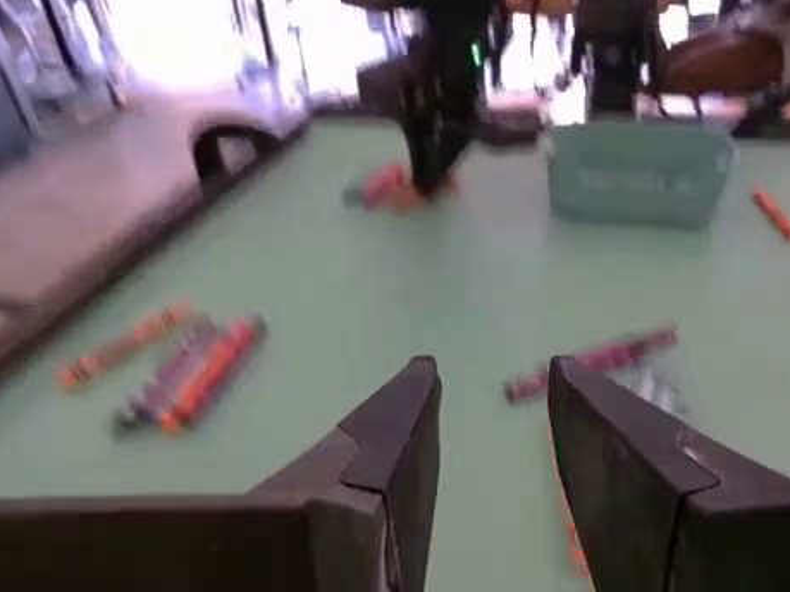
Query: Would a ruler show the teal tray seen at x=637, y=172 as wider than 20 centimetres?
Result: nope
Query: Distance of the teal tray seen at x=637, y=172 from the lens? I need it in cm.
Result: 49.3
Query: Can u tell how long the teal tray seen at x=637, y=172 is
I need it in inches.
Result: 5.7
